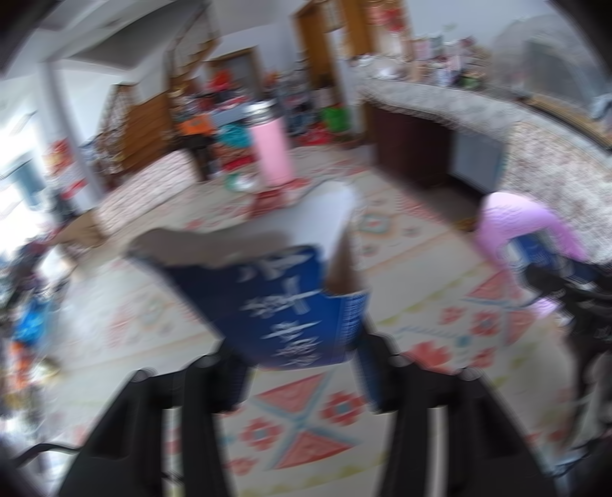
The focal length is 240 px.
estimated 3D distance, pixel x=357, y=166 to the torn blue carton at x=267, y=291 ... 0.496 m.
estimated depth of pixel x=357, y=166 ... 0.489 m.
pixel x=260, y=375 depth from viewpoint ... 0.213 m.
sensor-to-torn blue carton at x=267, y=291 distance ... 0.055 m.
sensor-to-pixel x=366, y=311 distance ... 0.240 m.
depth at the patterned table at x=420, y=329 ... 0.208 m.
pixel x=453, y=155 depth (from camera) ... 1.446 m.
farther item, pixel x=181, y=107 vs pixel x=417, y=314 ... Pixel x=181, y=107.
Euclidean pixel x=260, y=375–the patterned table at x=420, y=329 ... 0.169 m.
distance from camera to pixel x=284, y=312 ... 0.063 m.
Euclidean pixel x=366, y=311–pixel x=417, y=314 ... 0.056 m.
